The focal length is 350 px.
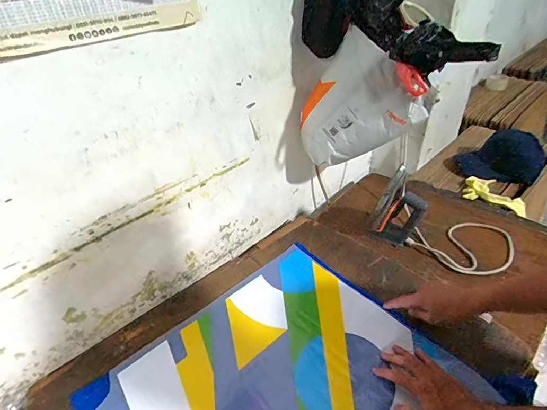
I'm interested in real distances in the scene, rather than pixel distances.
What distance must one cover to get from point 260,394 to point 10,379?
1.519 ft

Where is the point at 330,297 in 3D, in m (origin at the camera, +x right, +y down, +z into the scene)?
(0.130, 0.212, 0.796)

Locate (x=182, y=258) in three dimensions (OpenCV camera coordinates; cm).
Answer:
(-21.5, 12.7, 82.6)

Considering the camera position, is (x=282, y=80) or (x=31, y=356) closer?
(x=31, y=356)

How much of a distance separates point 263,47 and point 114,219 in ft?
1.482

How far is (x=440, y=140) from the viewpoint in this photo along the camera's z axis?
1225 millimetres

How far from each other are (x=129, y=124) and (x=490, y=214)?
3.061ft

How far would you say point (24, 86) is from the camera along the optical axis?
0.471 meters

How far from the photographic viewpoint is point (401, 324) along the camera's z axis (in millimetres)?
717

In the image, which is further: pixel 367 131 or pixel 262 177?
pixel 262 177

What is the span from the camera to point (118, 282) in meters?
0.724

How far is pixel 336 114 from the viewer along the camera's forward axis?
0.782 m

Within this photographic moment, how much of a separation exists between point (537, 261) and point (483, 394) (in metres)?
0.415

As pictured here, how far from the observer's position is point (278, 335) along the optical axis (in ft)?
2.366

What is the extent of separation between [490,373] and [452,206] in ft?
1.601

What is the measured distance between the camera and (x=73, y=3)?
470 mm

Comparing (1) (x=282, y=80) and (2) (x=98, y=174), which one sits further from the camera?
(1) (x=282, y=80)

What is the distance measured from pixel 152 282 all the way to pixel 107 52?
483mm

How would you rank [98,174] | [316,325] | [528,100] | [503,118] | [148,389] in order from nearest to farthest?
[98,174] → [148,389] → [316,325] → [503,118] → [528,100]

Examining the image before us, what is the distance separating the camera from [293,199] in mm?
1044

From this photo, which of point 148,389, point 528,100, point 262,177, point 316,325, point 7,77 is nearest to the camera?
point 7,77

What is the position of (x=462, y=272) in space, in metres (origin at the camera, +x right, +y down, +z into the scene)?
(0.447, 0.158, 0.822)

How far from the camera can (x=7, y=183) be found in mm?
510
